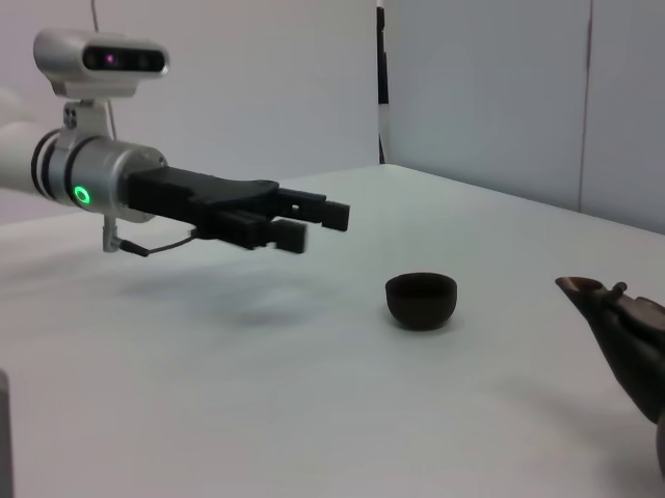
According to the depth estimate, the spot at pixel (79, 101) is 48.5 centimetres from the camera.
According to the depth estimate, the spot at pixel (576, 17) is 65.8 centimetres from the camera.
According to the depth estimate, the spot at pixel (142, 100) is 82.6 centimetres from the camera.
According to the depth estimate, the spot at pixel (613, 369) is 29.2 centimetres from the camera.
